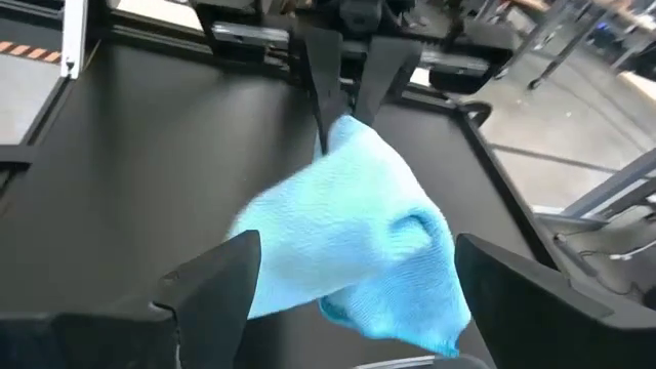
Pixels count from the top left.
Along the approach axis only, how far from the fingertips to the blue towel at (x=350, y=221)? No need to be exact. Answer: About 0.02 metres.
